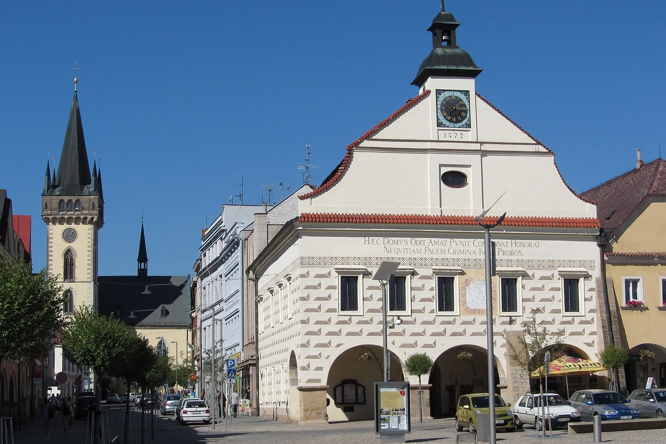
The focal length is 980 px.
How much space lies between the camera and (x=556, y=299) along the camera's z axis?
153 ft

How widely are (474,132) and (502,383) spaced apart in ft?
39.4

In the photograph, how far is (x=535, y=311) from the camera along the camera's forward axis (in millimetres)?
45987

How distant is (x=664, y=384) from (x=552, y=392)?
34.4 feet

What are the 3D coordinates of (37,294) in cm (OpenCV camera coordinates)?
(-727, 177, 2414)

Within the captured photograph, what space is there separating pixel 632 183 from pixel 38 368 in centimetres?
3642

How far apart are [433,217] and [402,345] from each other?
243 inches

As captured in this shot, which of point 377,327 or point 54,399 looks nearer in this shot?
point 377,327

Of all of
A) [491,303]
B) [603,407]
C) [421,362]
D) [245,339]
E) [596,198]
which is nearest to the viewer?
[491,303]

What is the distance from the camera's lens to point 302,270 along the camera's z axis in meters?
44.5

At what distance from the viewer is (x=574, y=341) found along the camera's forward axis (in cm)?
4643

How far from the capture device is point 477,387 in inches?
1900

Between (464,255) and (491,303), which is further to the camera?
(464,255)

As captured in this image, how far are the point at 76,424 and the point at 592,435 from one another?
127 ft

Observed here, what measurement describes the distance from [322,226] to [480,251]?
7.65 m

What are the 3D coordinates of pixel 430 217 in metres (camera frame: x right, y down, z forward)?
(4.54, -0.20, 45.99)

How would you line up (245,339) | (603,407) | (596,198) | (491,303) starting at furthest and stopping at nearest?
1. (245,339)
2. (596,198)
3. (603,407)
4. (491,303)

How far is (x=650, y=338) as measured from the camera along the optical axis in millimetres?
46896

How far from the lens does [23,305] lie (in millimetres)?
23868

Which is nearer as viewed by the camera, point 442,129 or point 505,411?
point 505,411

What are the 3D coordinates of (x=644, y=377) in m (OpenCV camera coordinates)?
(15.59, 7.75, 49.51)

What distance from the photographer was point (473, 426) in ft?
115

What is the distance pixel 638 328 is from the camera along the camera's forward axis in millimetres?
46948
